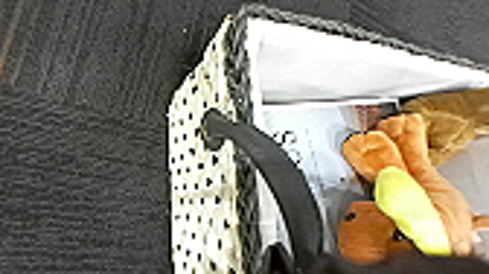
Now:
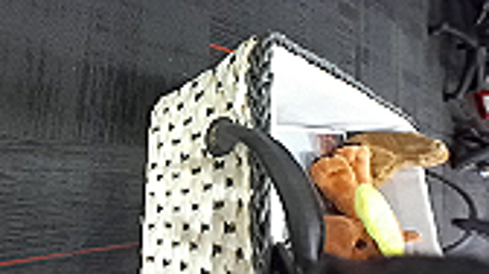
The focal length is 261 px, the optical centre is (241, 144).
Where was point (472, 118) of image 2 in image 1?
out of view
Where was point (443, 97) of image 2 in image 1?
out of view
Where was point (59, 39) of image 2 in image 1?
out of view
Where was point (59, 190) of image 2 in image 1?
[137, 194]
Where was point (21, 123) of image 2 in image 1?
[108, 94]
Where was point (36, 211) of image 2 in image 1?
[103, 218]
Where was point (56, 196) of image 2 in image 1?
[132, 202]
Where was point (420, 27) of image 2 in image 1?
out of view
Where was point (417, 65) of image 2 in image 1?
out of view
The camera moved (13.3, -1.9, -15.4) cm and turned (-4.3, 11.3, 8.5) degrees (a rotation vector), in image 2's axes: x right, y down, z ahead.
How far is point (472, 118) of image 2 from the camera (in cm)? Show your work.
In image 1: out of view, so can't triangulate
Depth ≈ 190.9 cm
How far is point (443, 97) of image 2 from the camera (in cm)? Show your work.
In image 1: out of view, so can't triangulate
Depth ≈ 155.6 cm
